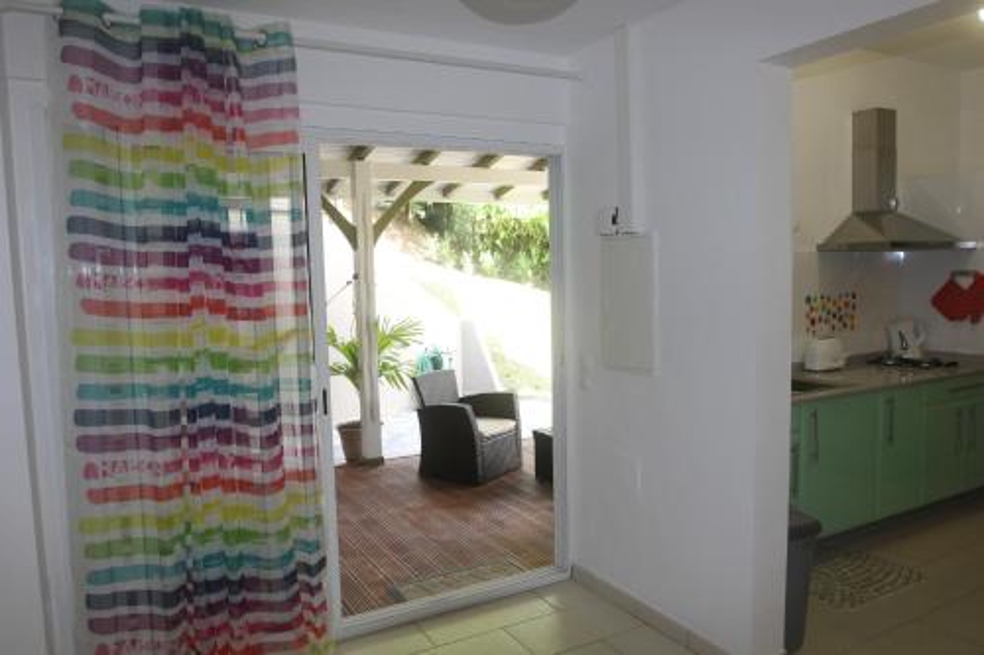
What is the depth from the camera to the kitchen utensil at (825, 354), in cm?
392.6
